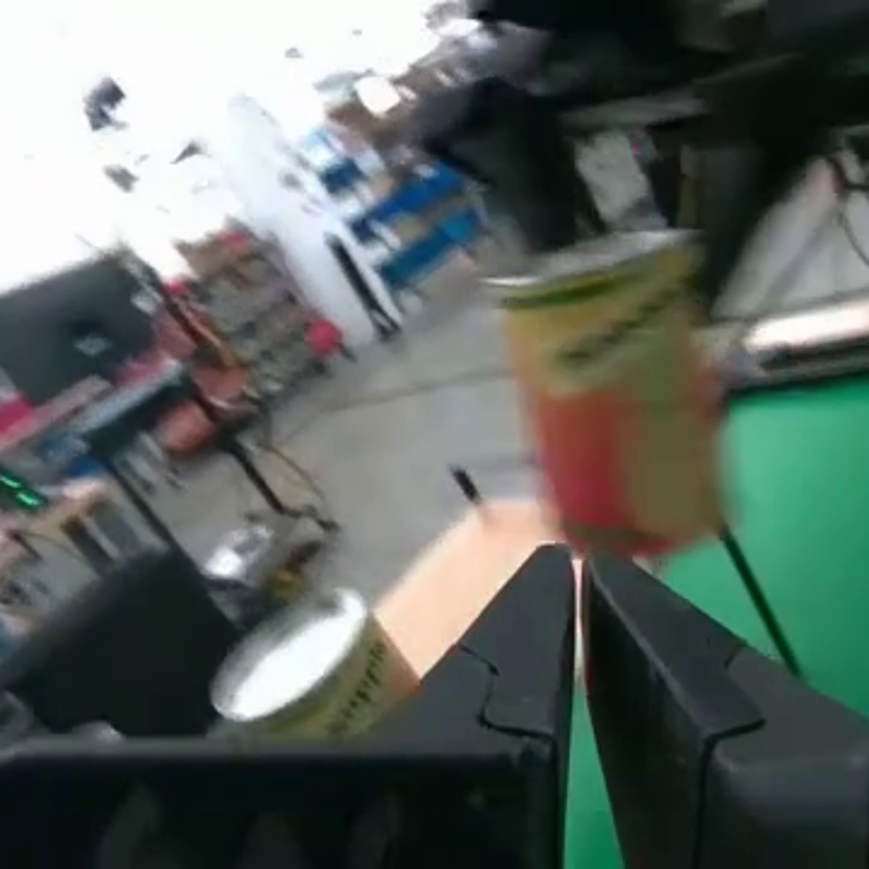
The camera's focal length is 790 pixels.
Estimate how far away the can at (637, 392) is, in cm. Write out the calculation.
Physical span ~ 5.9 cm
Edge pixels: (530, 424), (708, 371)
Apparent span = sqrt((708 - 530)**2 + (424 - 371)**2) = 186 px
Distance from the camera = focal length * physical span / apparent span = 790 * 5.9 / 186 = 25.1 cm
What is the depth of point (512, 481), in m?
3.14
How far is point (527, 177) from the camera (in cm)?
29.3
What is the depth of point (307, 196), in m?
5.88
